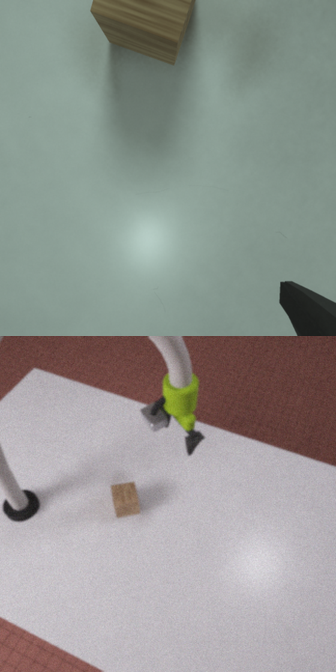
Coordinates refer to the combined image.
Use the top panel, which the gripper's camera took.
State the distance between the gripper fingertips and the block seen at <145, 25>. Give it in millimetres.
165 millimetres
